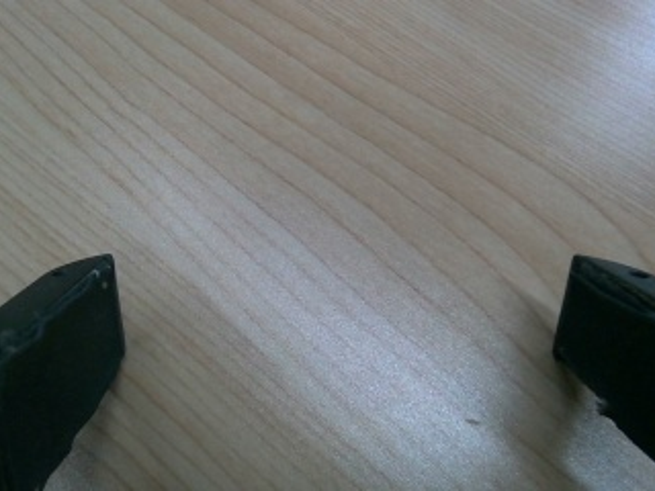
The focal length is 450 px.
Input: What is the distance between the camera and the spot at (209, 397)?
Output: 9.2 cm
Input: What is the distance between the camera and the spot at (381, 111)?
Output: 12.9 cm
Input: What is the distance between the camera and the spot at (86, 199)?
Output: 11.1 cm
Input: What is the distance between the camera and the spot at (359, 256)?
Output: 10.8 cm
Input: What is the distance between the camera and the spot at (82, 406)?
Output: 6.9 cm
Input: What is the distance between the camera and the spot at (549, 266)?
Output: 11.0 cm
